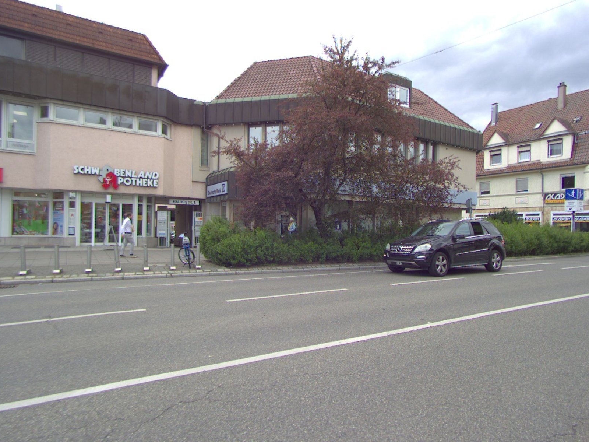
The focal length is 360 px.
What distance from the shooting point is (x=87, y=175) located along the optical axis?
17.4 m

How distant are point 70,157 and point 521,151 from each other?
135ft

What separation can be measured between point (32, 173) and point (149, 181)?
524 centimetres

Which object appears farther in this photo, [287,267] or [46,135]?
[46,135]

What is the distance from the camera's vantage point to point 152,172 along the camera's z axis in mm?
18951

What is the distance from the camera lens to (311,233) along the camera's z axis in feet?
49.1

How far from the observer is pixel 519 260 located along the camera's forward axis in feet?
51.1

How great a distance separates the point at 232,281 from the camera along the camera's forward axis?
9.18 metres

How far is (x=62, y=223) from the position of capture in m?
17.3

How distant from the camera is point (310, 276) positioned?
1013cm

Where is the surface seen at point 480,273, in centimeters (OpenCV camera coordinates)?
(559, 152, 1118)

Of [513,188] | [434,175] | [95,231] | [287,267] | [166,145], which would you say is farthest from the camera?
[513,188]

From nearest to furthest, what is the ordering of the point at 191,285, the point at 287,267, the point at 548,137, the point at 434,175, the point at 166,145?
the point at 191,285 < the point at 287,267 < the point at 434,175 < the point at 166,145 < the point at 548,137

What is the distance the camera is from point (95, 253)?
14002mm

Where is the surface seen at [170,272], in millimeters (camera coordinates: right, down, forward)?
(-3810, 1520, 10956)

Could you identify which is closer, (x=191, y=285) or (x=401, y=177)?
(x=191, y=285)

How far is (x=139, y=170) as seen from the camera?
1855 cm

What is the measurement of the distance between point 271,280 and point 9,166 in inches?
585

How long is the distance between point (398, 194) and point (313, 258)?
17.4 feet

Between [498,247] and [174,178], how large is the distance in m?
16.2

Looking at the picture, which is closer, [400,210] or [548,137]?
[400,210]

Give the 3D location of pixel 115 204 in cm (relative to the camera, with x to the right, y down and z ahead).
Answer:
(-1145, -98, 2261)

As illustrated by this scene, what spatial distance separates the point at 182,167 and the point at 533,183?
3485cm
